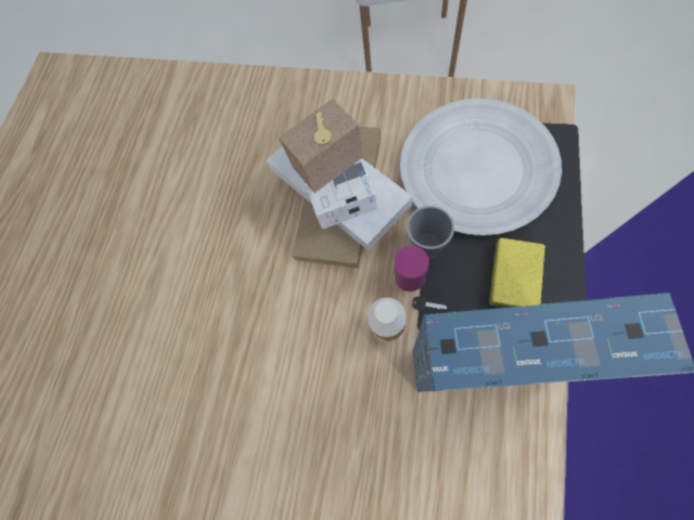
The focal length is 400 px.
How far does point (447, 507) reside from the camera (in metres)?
0.546

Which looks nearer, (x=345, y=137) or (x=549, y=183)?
(x=345, y=137)

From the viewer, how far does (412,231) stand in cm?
63.3

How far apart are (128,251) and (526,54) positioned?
193.4 centimetres

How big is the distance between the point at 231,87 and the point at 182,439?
66.4 centimetres

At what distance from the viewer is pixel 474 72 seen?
74.10 inches

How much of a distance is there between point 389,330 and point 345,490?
0.782 feet

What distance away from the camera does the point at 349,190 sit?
59.4cm

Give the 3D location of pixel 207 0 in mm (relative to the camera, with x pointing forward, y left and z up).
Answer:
(2250, 781, 1456)

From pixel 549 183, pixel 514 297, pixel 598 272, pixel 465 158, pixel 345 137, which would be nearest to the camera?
pixel 345 137

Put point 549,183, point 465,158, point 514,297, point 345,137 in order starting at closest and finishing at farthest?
1. point 345,137
2. point 514,297
3. point 549,183
4. point 465,158

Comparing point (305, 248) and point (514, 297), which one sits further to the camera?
point (305, 248)

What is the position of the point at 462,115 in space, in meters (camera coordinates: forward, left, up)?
(0.720, -0.207, 0.260)

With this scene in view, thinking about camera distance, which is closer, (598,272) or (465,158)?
(465,158)

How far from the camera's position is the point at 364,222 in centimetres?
63.1

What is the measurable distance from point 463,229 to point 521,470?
14.00 inches

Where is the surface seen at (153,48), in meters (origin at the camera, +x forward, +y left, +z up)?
(2.185, 1.054, 1.155)

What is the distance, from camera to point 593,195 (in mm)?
1625

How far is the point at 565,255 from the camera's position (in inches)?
24.91

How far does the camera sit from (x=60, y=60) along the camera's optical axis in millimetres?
910

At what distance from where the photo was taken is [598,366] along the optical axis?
30.3 cm

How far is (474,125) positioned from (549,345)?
1.686 feet

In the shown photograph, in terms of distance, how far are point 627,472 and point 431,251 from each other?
34.47 inches
